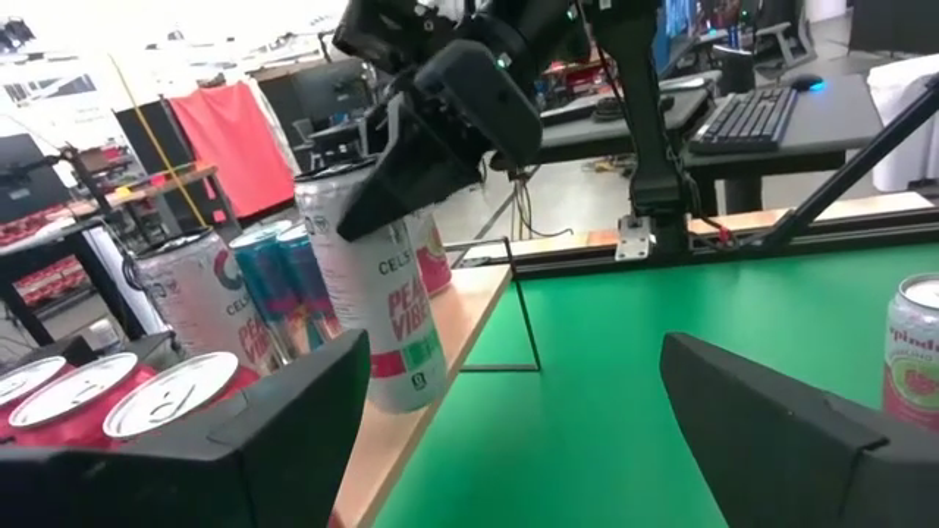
When the red can located at x=207, y=379 is moved to the white can located at x=376, y=291, is the motion up or down in the image?
Answer:
Up.
Relative to the white can located at x=376, y=291, where is the slim can located at x=911, y=365 along the camera's left/right, up/down and forward/back axes?
Answer:
386 mm to the right; 60 mm down; 76 mm forward.
Which sideways direction is away from the red can located at x=207, y=379 for the gripper, left or right?
Answer:
Right.
Measured from the camera, is the slim can located at x=911, y=365 closer or farther than the red can located at x=207, y=379?
Answer:
Farther.
